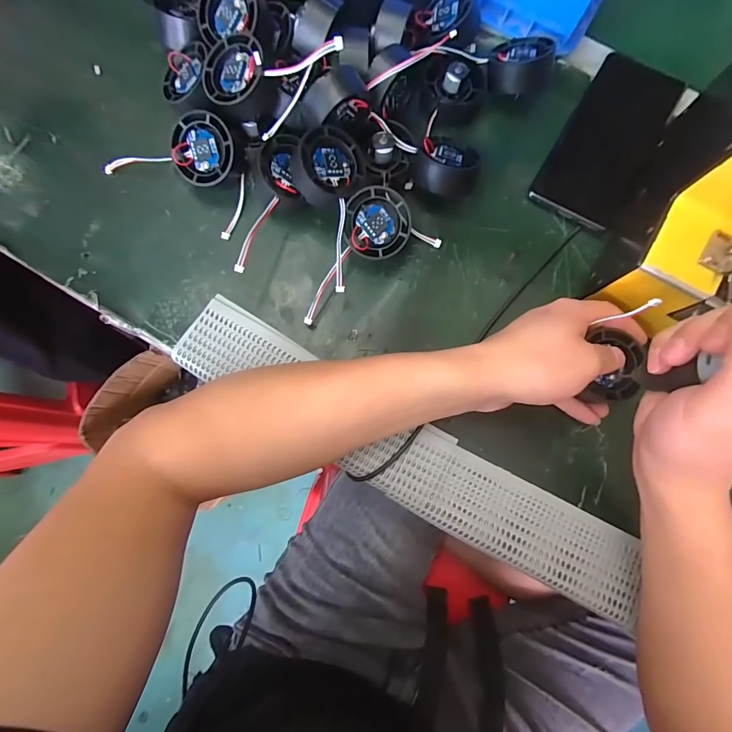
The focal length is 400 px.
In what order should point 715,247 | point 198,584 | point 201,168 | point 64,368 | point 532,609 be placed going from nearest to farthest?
point 715,247 → point 201,168 → point 532,609 → point 64,368 → point 198,584

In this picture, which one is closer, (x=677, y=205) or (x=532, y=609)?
(x=677, y=205)

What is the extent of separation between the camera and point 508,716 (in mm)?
416

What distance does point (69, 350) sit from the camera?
28.76 inches

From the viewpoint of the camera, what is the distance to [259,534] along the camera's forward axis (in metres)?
1.03

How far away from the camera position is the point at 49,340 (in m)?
0.70

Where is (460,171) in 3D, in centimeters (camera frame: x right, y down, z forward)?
(7.5, -15.4, 31.6)

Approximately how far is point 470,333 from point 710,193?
171mm

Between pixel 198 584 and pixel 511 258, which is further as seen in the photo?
pixel 198 584

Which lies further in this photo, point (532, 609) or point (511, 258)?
point (532, 609)

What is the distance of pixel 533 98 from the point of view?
0.36 metres

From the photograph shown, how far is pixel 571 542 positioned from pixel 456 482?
0.10m

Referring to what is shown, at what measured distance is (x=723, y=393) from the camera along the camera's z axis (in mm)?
177

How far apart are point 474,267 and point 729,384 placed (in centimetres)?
19.5

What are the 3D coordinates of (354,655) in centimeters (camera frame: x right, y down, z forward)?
(-1.1, 28.8, 39.5)

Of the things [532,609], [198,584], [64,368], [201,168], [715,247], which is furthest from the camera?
[198,584]

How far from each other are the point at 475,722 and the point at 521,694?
2.33 inches

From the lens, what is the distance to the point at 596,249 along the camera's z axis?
13.60 inches

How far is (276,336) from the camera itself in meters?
0.32

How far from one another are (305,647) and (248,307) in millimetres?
347

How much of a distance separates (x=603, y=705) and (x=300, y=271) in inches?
21.43

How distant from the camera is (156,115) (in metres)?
0.41

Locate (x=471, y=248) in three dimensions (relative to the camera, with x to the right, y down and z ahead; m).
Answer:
(0.089, -0.099, 0.336)
